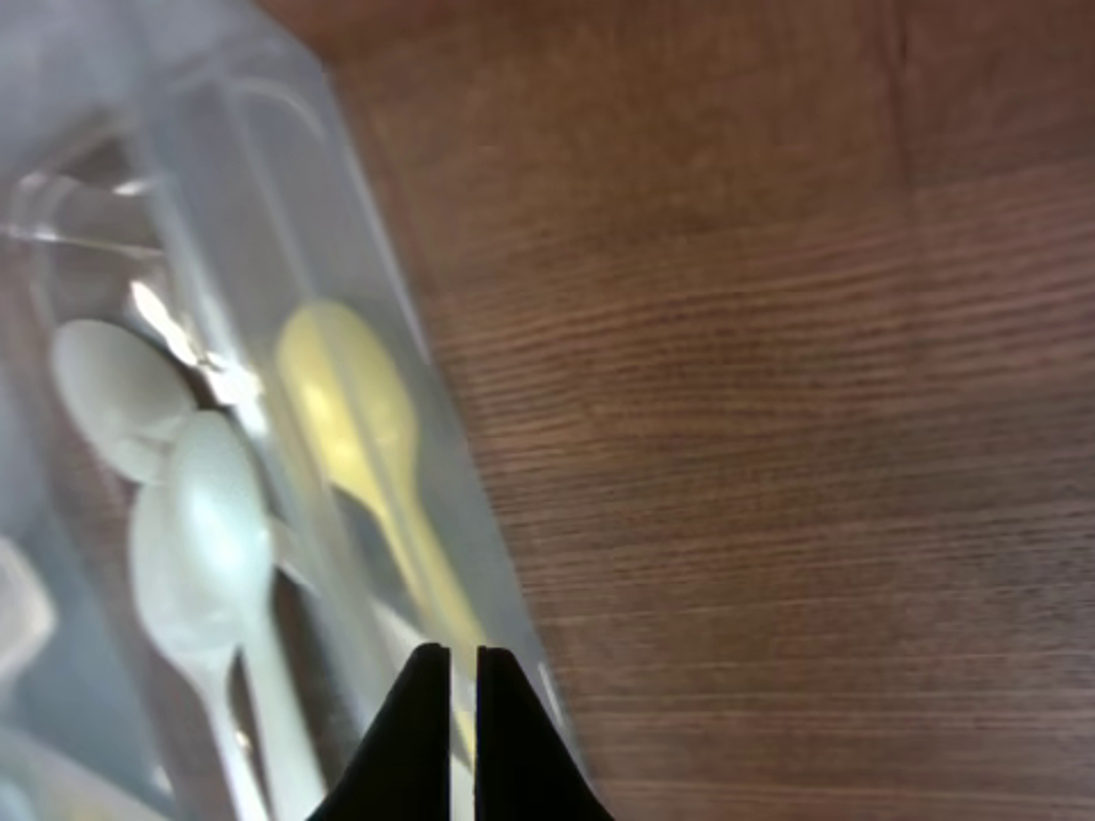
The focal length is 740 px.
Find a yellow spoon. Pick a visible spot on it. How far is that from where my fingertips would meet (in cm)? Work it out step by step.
Where the fingertips would meet: pixel (459, 679), depth ~ 9.5 cm
Yellow spoon: pixel (327, 338), depth ~ 19.8 cm
Forward = object depth - fingertip depth = 19.8 - 9.5 = 10.3 cm
Right of the fingertips ~ -3.5 cm
Down from the fingertips ~ -5.3 cm
Total distance = sqrt(forward**2 + right**2 + down**2) = sqrt(10.3**2 + (-3.5)**2 + (-5.3)**2) = 12.1 cm
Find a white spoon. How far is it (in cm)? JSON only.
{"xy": [131, 402], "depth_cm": 20.9}
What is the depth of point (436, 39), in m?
0.179
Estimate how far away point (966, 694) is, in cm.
17.2
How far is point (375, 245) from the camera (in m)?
0.192
